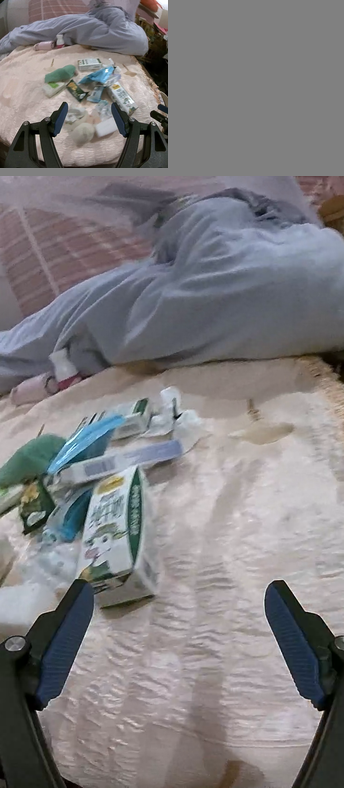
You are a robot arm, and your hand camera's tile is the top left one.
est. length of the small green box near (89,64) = 10.6 cm.
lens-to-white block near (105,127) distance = 17.0 cm.
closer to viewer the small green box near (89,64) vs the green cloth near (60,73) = The green cloth.
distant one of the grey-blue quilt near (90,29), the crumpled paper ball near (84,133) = The grey-blue quilt.
